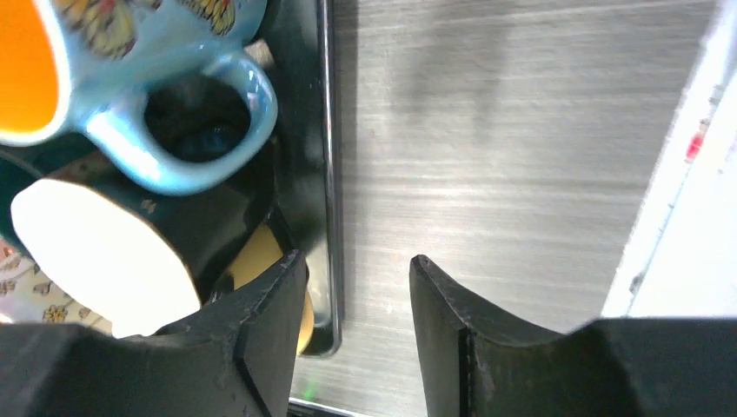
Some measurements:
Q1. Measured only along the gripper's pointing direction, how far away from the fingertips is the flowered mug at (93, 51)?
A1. 0.015 m ahead.

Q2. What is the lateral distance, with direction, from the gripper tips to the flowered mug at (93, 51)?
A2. 0.069 m left, approximately.

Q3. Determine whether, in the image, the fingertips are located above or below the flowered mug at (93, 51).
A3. The fingertips appear below the flowered mug at (93, 51) in the image.

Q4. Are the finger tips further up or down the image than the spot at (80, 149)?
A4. The finger tips are further down in the image.

